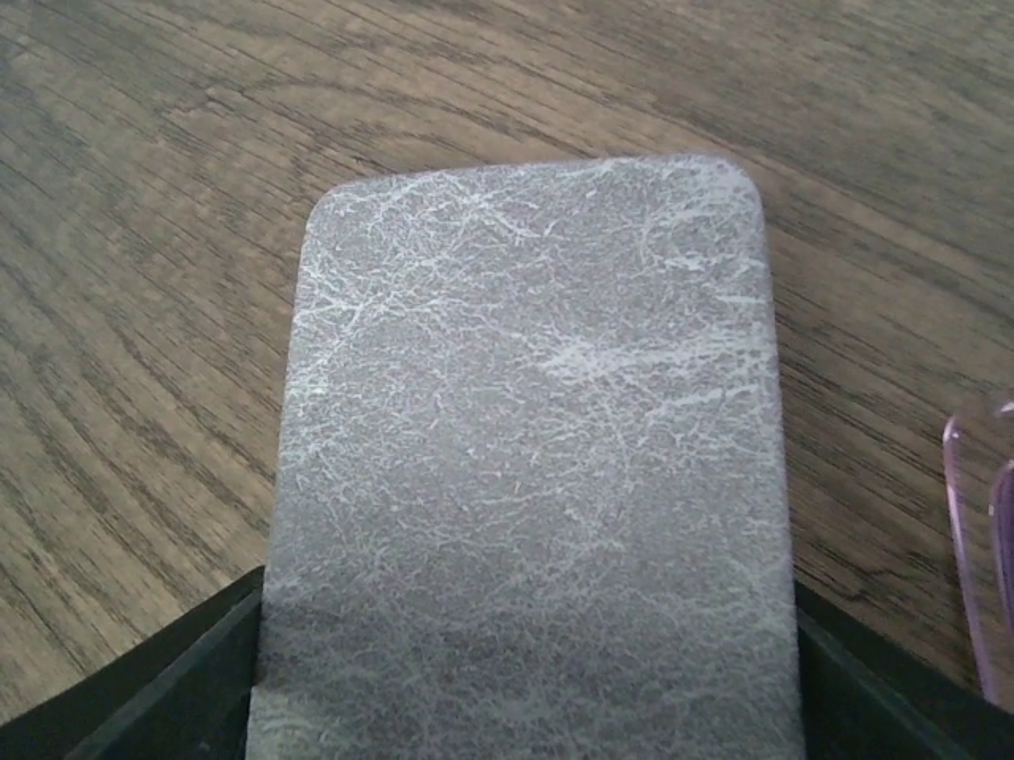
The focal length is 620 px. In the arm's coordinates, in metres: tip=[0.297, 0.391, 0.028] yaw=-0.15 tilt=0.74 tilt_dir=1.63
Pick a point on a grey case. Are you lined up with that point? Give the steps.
Grey case: at (523, 412)
Where the gripper would land, going straight down: (514, 602)
Offset right in the picture ≈ 0.005 m
Offset up in the picture ≈ 0.024 m
Picture right, in the arm's axes = (cos(yaw), sin(yaw)) = (cos(-0.15), sin(-0.15)) = (0.989, -0.149)
Picture up, in the arm's axes = (-sin(yaw), cos(yaw)) = (0.149, 0.989)
Move = offset right * picture right + offset up * picture up = 0.005 * (0.989, -0.149) + 0.024 * (0.149, 0.989) = (0.009, 0.023) m
Target = tip + move = (0.297, 0.391) + (0.009, 0.023) = (0.306, 0.414) m
Length of the move = sqrt(0.009^2 + 0.023^2) = 0.025 m
Lined up (within 0.02 m)? 0.025 >= 0.02, so no
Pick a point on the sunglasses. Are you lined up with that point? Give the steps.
Sunglasses: at (970, 556)
Where the gripper would land, going straight down: (514, 602)
Offset right in the picture ≈ 0.070 m
Offset up in the picture ≈ 0.007 m
Picture right, in the arm's axes = (cos(yaw), sin(yaw)) = (cos(-0.15), sin(-0.15)) = (0.989, -0.149)
Picture up, in the arm's axes = (-sin(yaw), cos(yaw)) = (0.149, 0.989)
Move = offset right * picture right + offset up * picture up = 0.070 * (0.989, -0.149) + 0.007 * (0.149, 0.989) = (0.070, -0.004) m
Target = tip + move = (0.297, 0.391) + (0.070, -0.004) = (0.367, 0.387) m
Length of the move = sqrt(0.070^2 + (-0.004)^2) = 0.070 m
Lined up (within 0.02 m)? 0.070 >= 0.02, so no
